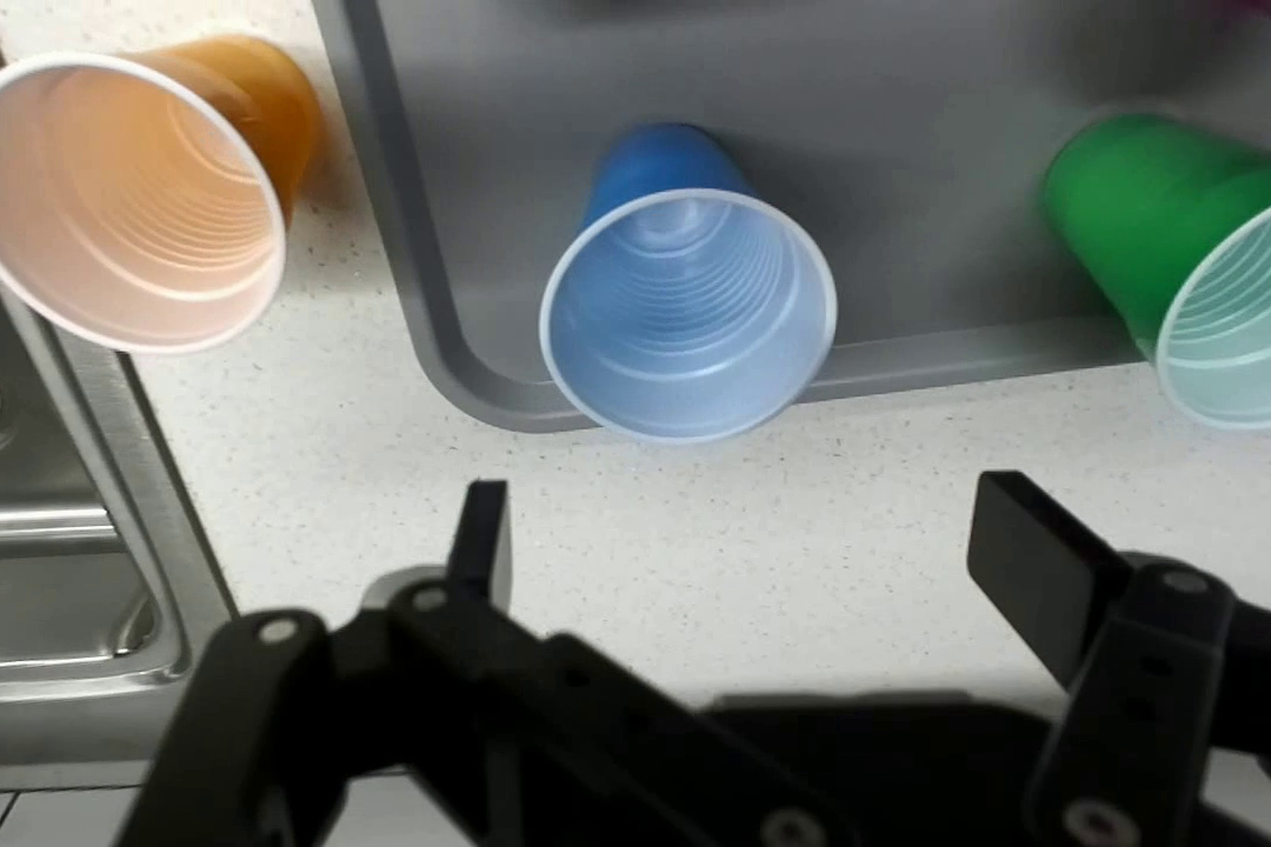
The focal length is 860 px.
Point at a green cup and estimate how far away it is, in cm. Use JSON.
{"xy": [1186, 213], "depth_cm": 27.8}
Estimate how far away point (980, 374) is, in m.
0.406
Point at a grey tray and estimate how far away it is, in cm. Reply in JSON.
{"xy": [893, 109], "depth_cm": 34.9}
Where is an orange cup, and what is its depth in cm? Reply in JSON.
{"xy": [130, 157], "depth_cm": 31.5}
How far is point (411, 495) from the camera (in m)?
0.467
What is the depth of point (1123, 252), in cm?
30.4
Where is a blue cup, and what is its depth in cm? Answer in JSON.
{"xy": [690, 307], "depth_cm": 34.6}
